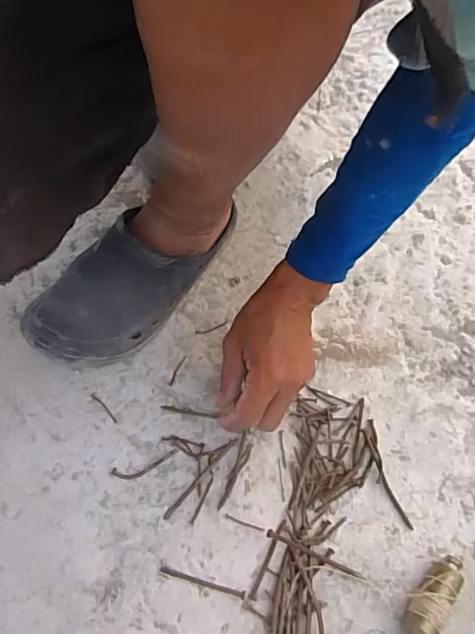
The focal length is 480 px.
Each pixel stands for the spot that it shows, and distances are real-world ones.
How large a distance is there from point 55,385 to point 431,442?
38.1 cm

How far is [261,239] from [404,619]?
15.85 inches

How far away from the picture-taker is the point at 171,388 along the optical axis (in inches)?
19.20

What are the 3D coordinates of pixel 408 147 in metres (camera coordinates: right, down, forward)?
(0.117, -0.120, 0.377)

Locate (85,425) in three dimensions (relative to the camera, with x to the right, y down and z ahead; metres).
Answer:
(-0.151, 0.107, 0.451)

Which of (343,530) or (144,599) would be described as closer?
(144,599)

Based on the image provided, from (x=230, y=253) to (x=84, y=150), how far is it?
0.30 meters

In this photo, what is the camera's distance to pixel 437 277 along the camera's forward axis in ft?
2.02

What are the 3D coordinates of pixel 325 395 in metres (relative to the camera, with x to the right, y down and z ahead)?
(0.085, 0.082, 0.520)

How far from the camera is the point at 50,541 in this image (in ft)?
1.32

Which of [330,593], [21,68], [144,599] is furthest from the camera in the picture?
[330,593]

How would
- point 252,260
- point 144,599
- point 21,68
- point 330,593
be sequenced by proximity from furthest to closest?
point 252,260 > point 330,593 > point 144,599 > point 21,68

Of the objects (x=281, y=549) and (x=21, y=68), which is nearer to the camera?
(x=21, y=68)

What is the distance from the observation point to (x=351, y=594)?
44.9 cm

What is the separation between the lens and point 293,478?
0.48 meters

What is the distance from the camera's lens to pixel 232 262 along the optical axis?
0.57 metres

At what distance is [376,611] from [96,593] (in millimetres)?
245

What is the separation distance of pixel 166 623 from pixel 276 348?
0.823ft

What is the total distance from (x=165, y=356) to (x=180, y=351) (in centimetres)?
1.8

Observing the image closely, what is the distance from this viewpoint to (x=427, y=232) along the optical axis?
25.30 inches

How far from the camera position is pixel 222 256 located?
0.57 m

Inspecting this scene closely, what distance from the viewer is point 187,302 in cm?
53.5

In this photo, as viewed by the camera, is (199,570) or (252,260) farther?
(252,260)
